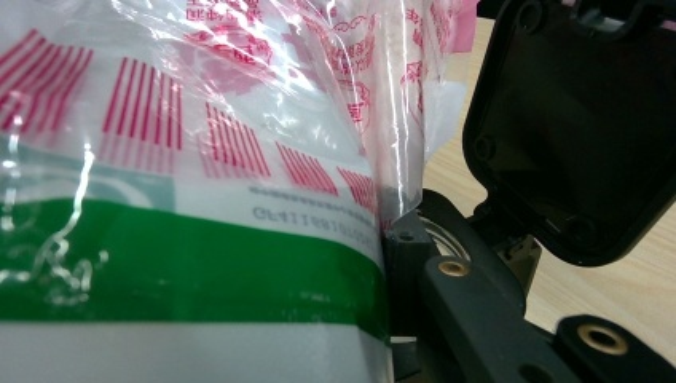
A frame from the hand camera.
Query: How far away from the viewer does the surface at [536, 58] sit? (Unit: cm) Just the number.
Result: 10.8
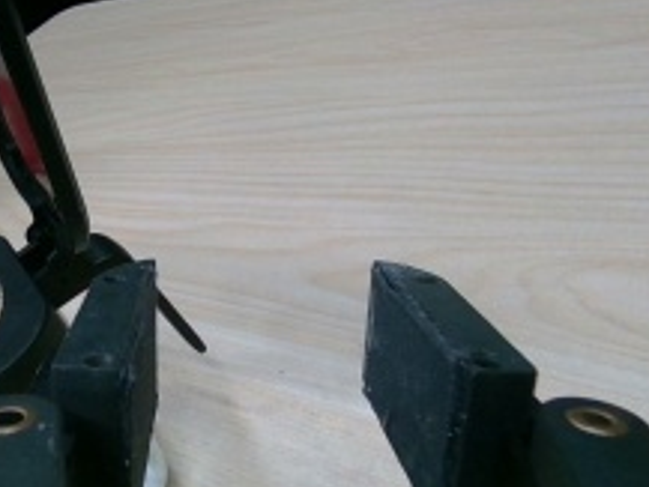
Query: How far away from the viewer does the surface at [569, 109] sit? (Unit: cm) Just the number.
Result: 30.1
